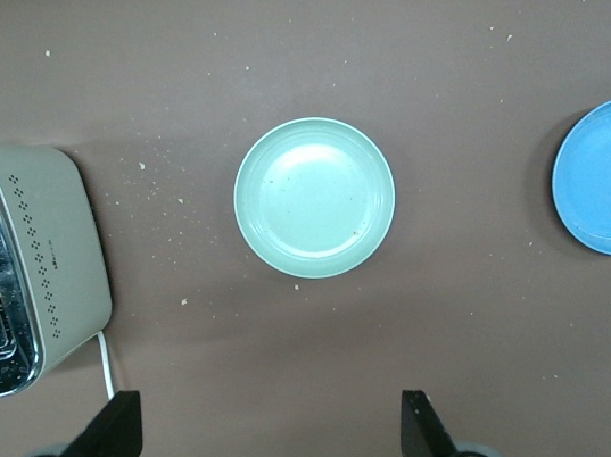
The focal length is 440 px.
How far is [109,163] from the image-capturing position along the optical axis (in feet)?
1.831

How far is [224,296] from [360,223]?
0.664 ft

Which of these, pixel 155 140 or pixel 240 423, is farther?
pixel 240 423

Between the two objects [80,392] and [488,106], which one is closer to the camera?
[488,106]

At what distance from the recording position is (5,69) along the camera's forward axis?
0.541m

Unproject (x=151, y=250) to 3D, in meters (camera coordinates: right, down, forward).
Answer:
(-0.201, 0.029, 0.574)

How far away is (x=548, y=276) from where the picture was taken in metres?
0.582

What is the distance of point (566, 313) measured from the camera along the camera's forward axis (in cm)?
58.9

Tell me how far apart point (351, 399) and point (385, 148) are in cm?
34.2

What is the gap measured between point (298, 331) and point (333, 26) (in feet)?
1.281

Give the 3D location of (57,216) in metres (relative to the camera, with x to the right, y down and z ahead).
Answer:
(-0.268, -0.013, 0.469)

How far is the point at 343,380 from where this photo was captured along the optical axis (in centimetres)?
60.0

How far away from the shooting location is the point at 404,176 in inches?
22.19

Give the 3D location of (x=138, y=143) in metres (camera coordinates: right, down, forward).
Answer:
(-0.212, -0.107, 0.555)

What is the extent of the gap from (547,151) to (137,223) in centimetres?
53.3

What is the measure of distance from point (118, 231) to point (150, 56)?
22.5 centimetres

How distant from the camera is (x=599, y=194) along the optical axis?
559 mm

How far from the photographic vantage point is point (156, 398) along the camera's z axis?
60.2cm

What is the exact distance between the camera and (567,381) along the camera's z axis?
603 millimetres

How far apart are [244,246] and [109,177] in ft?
0.631
